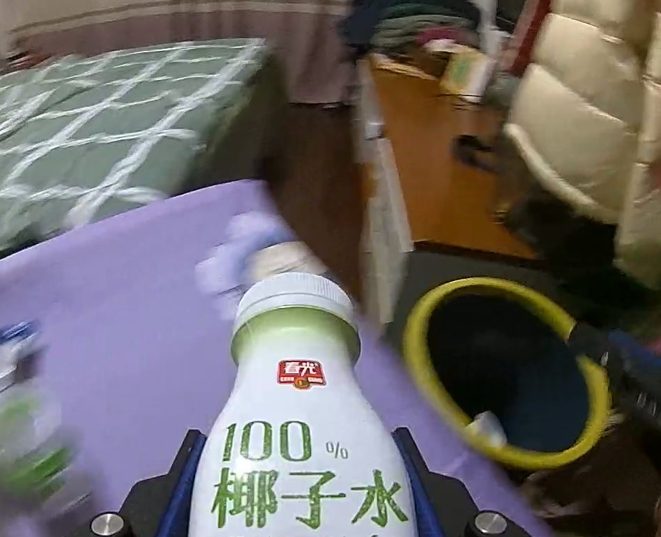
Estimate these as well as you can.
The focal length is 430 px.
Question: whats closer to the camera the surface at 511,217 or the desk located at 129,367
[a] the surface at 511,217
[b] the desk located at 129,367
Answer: [b] the desk located at 129,367

